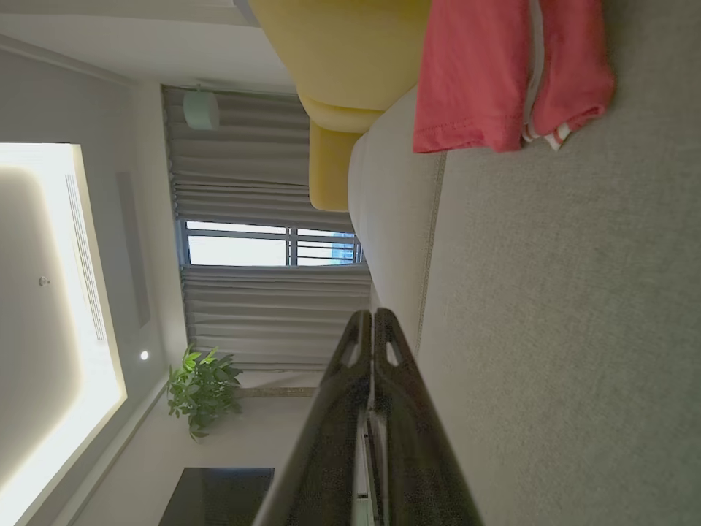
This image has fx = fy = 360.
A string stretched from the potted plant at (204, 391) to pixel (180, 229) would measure 168cm.
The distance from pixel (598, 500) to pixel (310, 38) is 71cm.
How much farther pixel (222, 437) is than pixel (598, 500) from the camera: 306cm.
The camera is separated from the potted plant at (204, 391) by 326cm.
